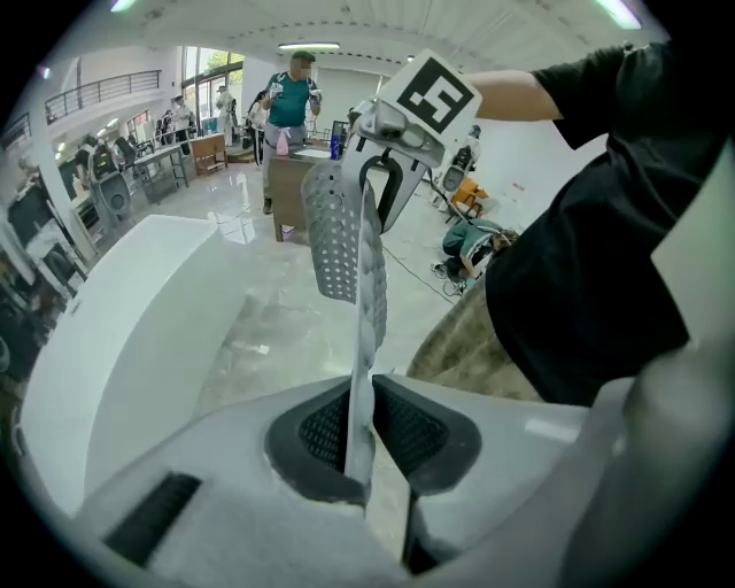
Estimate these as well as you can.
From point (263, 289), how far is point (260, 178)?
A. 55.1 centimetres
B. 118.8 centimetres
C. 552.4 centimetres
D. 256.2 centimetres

D

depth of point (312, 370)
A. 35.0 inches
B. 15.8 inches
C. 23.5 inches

A

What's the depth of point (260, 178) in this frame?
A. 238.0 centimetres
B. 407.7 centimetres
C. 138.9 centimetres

A

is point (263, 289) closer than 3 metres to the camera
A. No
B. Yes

B

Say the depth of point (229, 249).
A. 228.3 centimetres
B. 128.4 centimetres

B

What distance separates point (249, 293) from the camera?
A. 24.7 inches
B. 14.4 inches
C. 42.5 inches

C

